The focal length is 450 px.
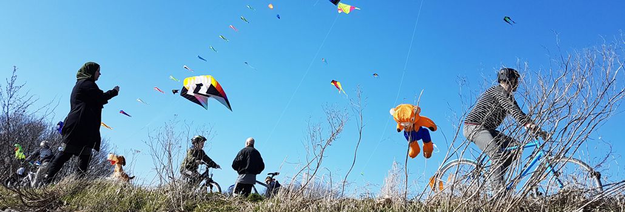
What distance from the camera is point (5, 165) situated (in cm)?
473

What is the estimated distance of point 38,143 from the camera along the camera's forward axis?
79.2 feet

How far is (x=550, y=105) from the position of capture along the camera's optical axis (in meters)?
3.46

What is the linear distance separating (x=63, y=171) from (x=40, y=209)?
83.6 inches

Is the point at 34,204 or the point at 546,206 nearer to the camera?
the point at 546,206

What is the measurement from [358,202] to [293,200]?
24.9 inches

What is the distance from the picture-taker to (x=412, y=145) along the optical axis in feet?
16.4

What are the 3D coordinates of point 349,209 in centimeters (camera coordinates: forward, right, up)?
(394, 32, -90)

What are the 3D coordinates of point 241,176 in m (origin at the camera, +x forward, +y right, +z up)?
(6.63, -1.04, -1.03)

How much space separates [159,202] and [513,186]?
3.38 m

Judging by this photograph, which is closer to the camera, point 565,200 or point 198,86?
point 565,200

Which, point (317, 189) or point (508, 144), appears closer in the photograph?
point (508, 144)

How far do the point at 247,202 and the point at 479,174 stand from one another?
2.22 meters

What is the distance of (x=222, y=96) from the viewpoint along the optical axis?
8141 mm

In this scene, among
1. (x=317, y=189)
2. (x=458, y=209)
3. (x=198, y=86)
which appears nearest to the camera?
(x=458, y=209)

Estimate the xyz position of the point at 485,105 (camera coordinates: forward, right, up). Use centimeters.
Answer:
(405, 155, 0)

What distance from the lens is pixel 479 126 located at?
154 inches

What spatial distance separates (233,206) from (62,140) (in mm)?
2106

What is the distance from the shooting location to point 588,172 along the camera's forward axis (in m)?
3.93

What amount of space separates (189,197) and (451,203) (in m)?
2.76

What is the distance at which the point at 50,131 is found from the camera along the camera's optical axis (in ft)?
83.1

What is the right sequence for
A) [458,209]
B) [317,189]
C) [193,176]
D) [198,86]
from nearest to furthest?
[458,209] → [317,189] → [193,176] → [198,86]

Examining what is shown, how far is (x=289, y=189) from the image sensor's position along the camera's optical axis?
14.4 feet
